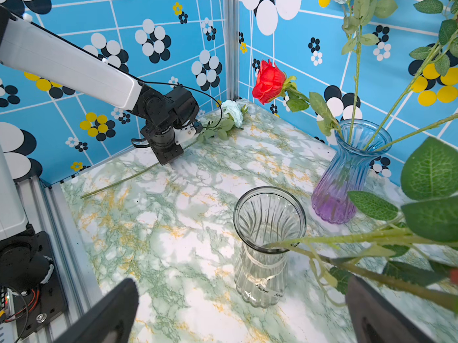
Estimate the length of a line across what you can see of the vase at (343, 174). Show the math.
Real size: about 22.2 cm
Opposite edges: (321, 217), (371, 122)
Size in the image = sqrt((371 - 321)^2 + (217 - 122)^2) = 107 px
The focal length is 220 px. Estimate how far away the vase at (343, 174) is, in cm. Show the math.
Distance from the camera = focal length * real size / size in the image = 220 * 22.2 / 107 = 45.6 cm
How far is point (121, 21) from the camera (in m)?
0.582
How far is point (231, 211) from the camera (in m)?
0.561
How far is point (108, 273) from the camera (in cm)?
44.8
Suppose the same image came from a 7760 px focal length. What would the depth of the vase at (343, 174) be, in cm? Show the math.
Distance from the camera = focal length * real size / size in the image = 7760 * 22.2 / 107 = 1610.0 cm
